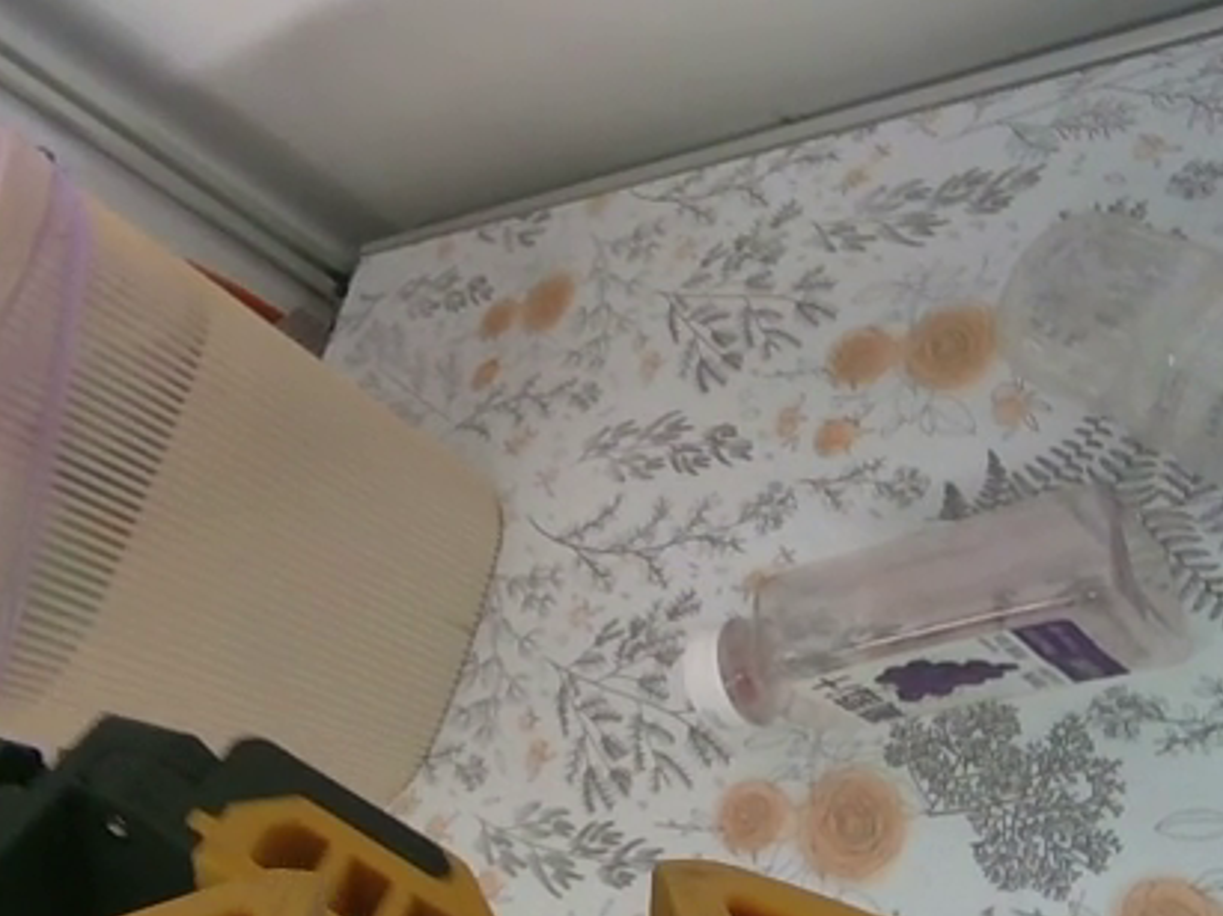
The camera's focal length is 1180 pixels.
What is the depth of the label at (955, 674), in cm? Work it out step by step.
True size ≈ 8.7 cm
Opposite edges: (829, 702), (1096, 644)
Apparent size = √((1096 - 829)² + (702 - 644)²) = 273 px
Depth = focal length × true size / apparent size = 1180 × 8.7 / 273 = 37.6 cm
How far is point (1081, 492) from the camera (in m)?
0.36
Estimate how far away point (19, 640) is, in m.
0.46
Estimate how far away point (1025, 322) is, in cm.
45.3
